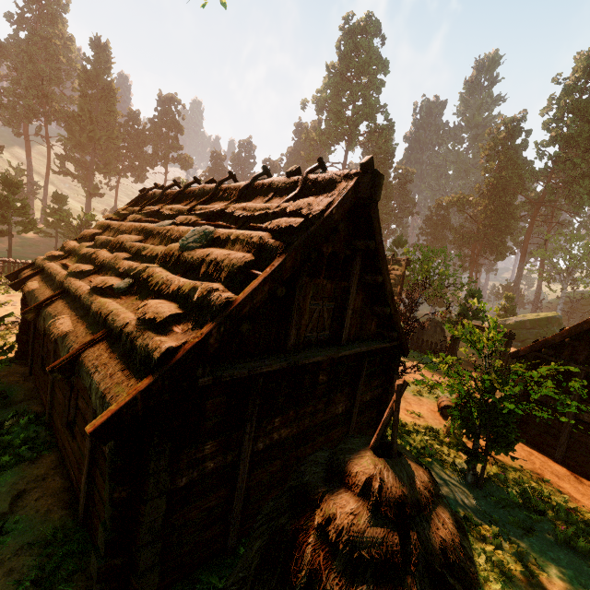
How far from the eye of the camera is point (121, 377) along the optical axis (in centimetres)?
416

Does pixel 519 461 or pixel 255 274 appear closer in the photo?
pixel 255 274

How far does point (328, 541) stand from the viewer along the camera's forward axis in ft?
9.68

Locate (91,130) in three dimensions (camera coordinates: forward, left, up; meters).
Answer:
(49.91, 34.39, 27.84)

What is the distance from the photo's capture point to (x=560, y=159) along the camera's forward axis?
4466cm

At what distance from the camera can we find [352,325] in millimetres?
8258

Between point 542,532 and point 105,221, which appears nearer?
point 542,532

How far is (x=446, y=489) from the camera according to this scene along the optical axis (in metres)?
8.48

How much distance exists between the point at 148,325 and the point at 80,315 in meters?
2.77

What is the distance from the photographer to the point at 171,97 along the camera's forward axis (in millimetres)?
59656

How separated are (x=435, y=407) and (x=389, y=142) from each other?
55470 mm

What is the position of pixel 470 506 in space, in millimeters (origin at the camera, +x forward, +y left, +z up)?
(8289, -4935, -5945)

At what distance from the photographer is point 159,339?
167 inches

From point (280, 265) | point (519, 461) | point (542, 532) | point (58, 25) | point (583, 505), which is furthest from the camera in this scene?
point (58, 25)

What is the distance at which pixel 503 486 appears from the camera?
9.21 meters

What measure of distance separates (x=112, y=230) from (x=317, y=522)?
1177cm

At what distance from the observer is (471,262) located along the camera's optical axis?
2163 inches

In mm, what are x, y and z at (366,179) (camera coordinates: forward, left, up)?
(6156, -1491, 2414)

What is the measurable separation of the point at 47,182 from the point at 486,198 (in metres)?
78.7

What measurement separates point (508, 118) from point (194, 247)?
67.7 metres

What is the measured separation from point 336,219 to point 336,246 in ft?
3.81

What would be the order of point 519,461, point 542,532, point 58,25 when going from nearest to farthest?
1. point 542,532
2. point 519,461
3. point 58,25

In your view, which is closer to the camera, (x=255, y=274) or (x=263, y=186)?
(x=255, y=274)
